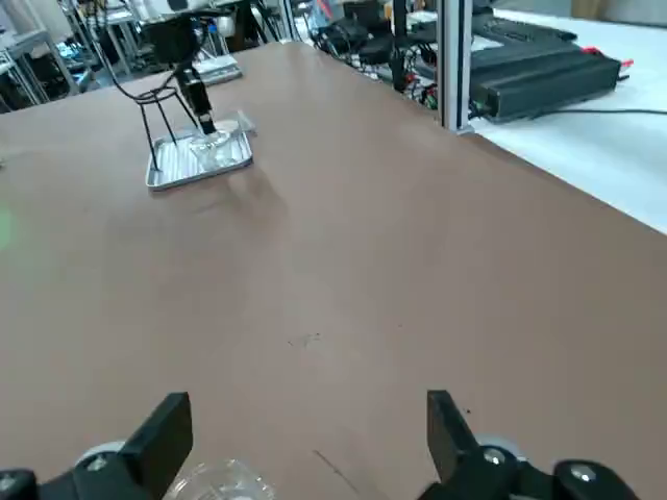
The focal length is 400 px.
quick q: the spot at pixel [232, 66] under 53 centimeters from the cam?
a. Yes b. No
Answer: b.
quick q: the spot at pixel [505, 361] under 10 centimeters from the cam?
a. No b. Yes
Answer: a.
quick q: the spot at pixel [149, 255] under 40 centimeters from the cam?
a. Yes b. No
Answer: b.
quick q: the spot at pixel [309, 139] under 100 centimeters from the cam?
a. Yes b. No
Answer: a.
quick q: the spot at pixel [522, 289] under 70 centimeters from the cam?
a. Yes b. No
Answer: a.
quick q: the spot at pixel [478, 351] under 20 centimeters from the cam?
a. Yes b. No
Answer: b.
